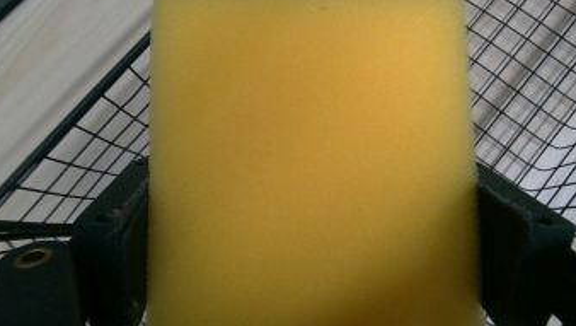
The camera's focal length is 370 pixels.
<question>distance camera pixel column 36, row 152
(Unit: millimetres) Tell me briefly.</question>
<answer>About 108 mm from the camera.</answer>
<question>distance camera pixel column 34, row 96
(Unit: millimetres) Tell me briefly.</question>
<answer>About 191 mm from the camera.</answer>
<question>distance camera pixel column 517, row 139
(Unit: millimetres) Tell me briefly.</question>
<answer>About 185 mm from the camera.</answer>
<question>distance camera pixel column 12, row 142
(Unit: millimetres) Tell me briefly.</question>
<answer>About 187 mm from the camera.</answer>
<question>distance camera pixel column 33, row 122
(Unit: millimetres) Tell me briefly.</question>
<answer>About 189 mm from the camera.</answer>
